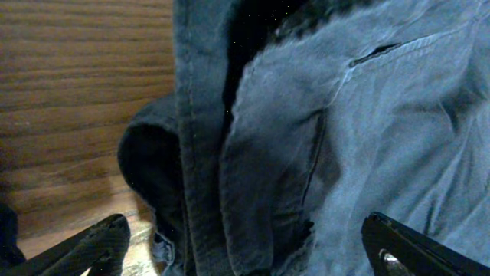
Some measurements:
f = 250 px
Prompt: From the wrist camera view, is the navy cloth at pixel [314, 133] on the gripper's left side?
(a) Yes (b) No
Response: (b)

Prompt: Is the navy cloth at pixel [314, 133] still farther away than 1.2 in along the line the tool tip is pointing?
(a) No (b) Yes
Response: (b)

